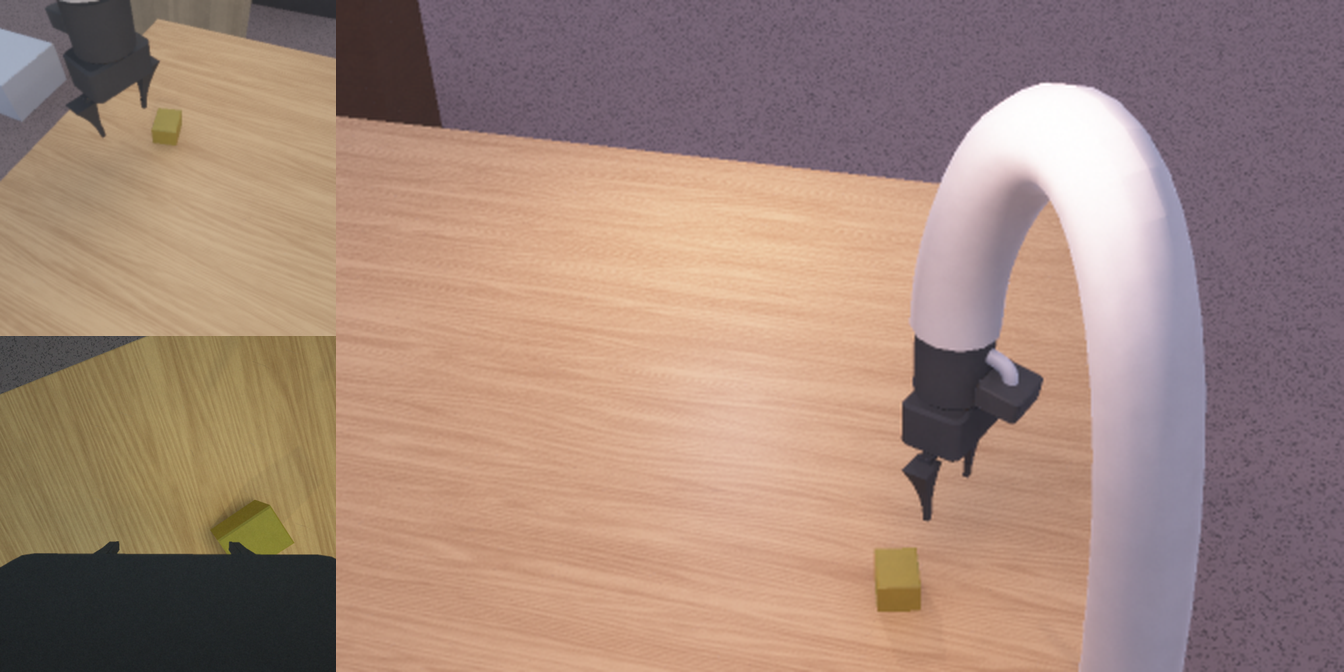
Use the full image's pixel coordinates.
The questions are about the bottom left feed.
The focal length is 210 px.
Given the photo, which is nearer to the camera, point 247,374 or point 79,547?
point 247,374

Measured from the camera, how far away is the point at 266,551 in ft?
0.57

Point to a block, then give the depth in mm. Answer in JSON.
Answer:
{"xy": [254, 530], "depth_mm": 171}

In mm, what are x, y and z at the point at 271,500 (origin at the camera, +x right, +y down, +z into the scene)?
(98, -4, 200)

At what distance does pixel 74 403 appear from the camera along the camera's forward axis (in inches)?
7.32

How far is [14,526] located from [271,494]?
248 mm

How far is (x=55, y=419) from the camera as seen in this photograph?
0.19 metres

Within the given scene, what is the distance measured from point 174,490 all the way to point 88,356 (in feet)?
3.40

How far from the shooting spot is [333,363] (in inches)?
7.14

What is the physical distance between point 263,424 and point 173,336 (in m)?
0.11

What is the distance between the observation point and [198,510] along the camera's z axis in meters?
0.20

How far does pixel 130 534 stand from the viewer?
20.5 cm

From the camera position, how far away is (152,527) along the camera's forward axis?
0.670ft

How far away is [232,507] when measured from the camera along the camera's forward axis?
0.660ft

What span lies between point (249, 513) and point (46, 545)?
0.19 metres

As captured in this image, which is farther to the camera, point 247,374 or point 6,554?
point 6,554

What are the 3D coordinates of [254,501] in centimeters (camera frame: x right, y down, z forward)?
(8.0, -0.2, 19.5)
